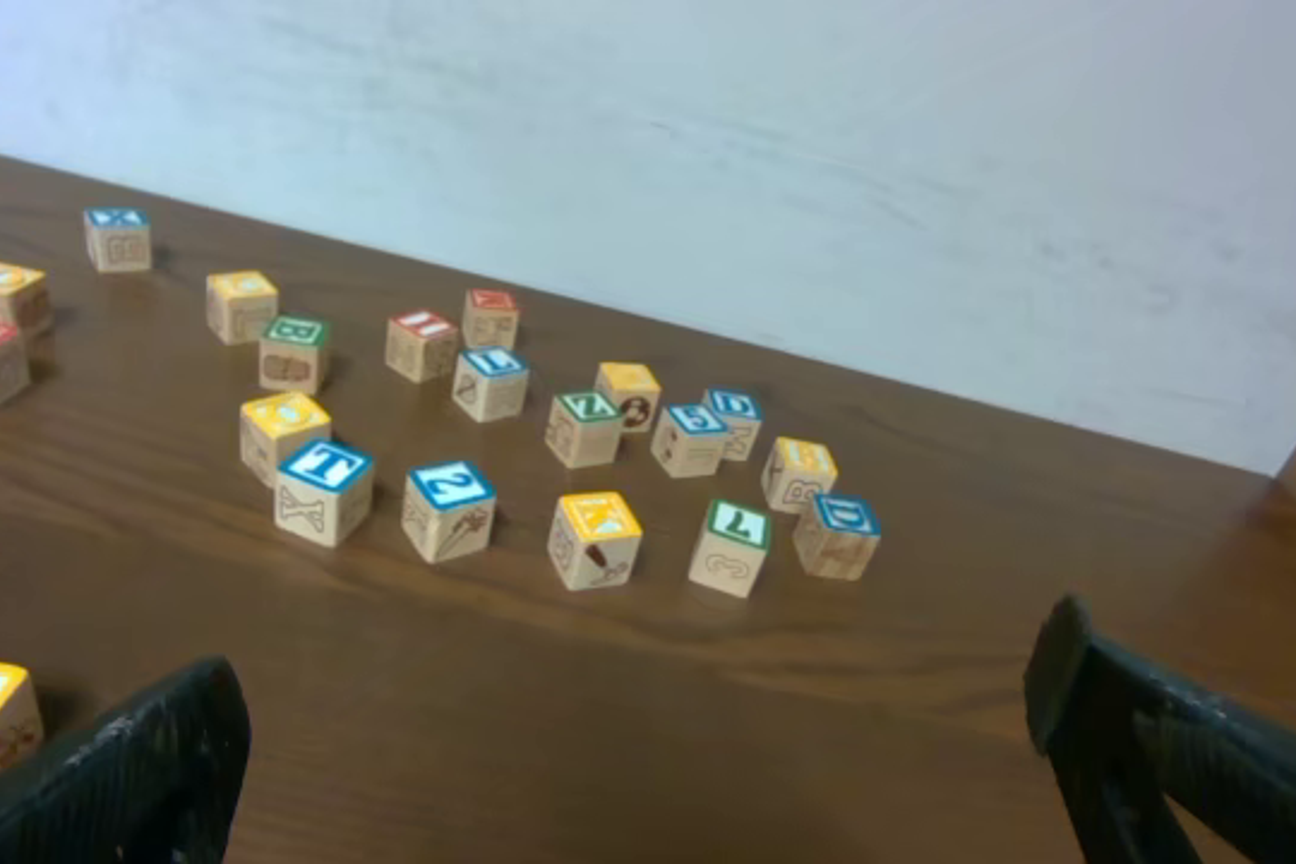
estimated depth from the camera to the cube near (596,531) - 13 in
